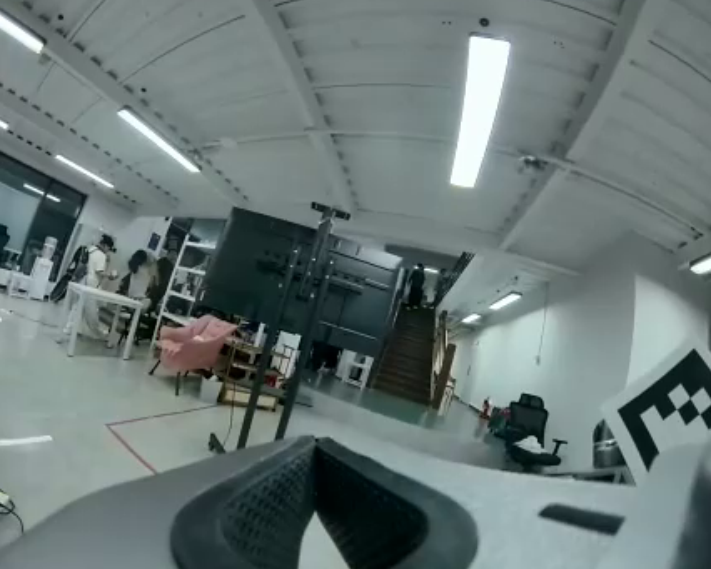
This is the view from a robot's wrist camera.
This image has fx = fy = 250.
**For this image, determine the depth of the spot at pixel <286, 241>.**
roughly 158.9 centimetres

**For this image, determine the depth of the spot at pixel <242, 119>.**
roughly 226.1 centimetres

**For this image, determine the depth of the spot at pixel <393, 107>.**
roughly 192.5 centimetres

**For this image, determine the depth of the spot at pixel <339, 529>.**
roughly 7.5 centimetres

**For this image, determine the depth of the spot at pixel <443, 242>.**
roughly 340.9 centimetres

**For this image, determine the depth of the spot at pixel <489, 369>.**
roughly 495.3 centimetres

